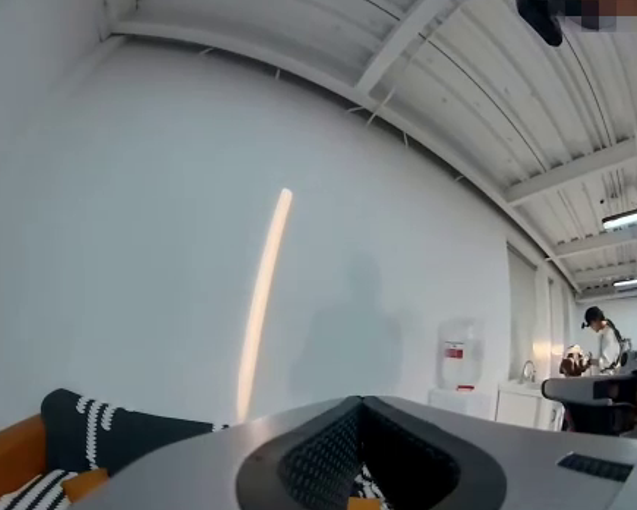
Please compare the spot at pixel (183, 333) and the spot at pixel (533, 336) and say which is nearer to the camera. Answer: The spot at pixel (183, 333).
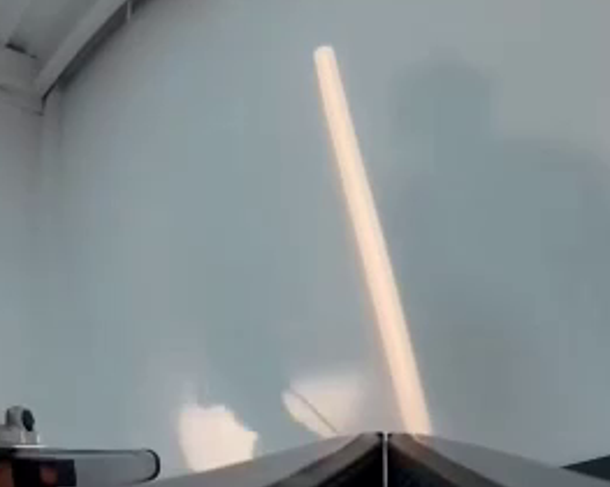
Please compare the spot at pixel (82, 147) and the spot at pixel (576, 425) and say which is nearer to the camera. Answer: The spot at pixel (576, 425).
